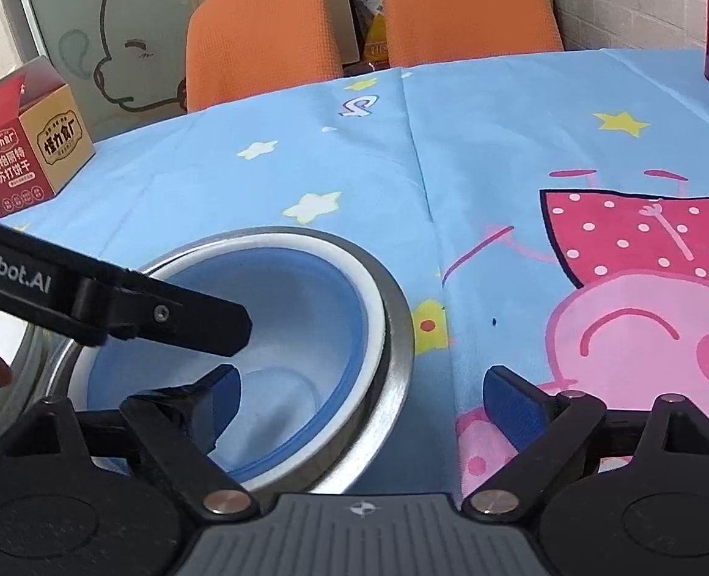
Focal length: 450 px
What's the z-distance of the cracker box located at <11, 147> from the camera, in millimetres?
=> 391 millimetres from the camera.
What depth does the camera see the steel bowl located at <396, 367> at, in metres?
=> Approximately 0.113 metres.
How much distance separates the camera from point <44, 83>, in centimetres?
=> About 43.7 centimetres from the camera.
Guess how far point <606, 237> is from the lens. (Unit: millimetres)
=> Approximately 207 millimetres.
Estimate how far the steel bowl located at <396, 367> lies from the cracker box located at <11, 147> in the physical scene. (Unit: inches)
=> The distance is about 20.4 inches.
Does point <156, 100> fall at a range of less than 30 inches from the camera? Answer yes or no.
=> no
